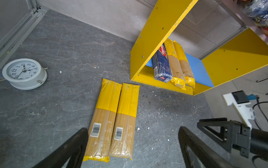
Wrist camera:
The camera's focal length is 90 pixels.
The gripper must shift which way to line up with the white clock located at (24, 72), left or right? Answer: Left, no doubt.
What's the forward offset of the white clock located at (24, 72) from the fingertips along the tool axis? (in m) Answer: It's 0.207 meters.
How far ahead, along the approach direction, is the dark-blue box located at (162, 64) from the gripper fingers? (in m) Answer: Roughly 0.287 meters.
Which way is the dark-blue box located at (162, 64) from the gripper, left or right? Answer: My answer: right.
